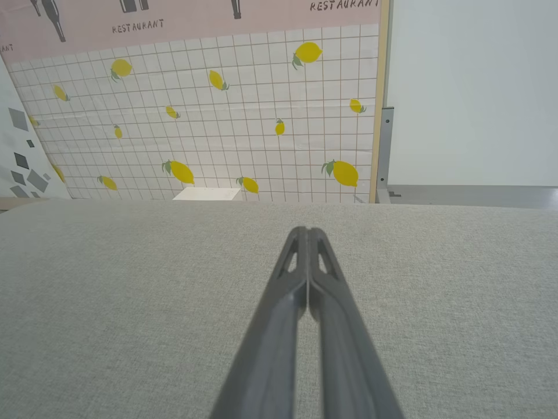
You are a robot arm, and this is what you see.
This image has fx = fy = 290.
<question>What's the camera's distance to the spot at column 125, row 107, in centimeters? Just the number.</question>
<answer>98.4</answer>
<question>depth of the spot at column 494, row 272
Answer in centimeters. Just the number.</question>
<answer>27.7</answer>
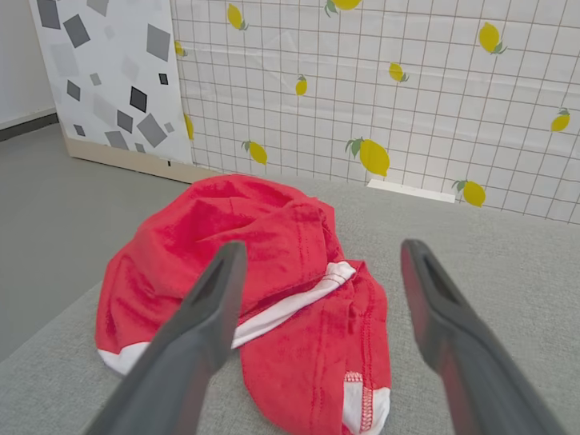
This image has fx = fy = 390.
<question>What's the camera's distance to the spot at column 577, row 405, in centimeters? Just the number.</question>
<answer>22.4</answer>
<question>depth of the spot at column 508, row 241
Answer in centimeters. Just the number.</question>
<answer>38.5</answer>
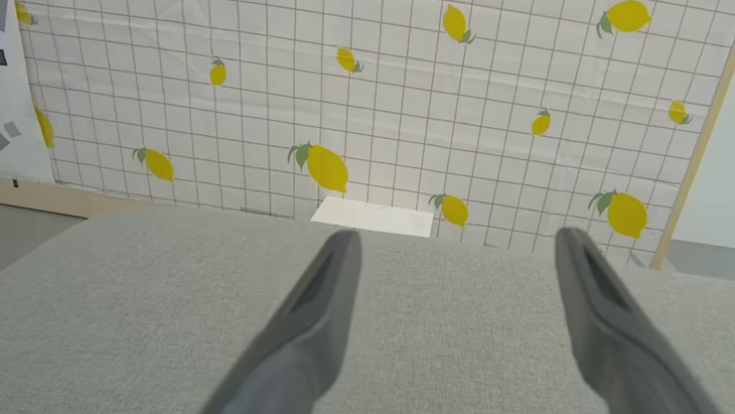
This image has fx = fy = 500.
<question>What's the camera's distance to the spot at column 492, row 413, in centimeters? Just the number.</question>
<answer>25.9</answer>
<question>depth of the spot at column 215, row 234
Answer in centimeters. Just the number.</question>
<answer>44.1</answer>
